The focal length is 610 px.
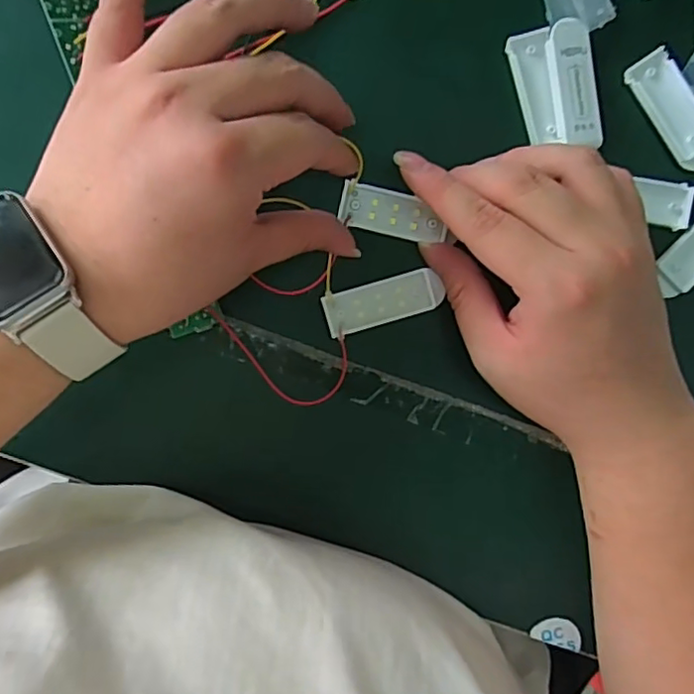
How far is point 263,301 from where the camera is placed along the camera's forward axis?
28.5 centimetres

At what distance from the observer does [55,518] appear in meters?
0.28

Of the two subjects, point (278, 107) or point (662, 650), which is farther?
point (662, 650)

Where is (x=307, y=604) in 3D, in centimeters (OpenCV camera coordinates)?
(-1.5, 10.0, 23.8)

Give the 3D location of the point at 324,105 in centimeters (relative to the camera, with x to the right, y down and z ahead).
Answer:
(-0.9, -9.5, 23.9)

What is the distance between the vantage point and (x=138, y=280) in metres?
0.21

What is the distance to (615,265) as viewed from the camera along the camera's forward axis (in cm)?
23.1

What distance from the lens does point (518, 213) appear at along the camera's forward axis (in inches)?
9.52

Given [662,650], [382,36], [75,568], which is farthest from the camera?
[382,36]

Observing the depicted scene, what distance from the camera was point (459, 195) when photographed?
243 millimetres

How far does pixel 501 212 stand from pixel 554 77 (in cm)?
8.6

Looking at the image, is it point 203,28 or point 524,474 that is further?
point 524,474

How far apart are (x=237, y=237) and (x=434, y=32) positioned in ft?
0.48

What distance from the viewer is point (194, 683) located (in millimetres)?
203

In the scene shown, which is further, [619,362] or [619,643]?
[619,643]

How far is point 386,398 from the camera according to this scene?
0.29 m

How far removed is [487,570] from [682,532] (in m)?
0.09

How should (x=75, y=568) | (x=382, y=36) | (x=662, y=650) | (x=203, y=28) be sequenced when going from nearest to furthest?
(x=203, y=28) → (x=75, y=568) → (x=662, y=650) → (x=382, y=36)

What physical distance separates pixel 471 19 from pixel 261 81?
124 millimetres

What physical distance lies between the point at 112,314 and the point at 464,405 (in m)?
0.17

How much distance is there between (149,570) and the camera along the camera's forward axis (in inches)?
9.28

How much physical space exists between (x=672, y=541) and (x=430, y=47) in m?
0.24

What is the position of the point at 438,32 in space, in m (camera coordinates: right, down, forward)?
(0.042, -0.146, 0.281)
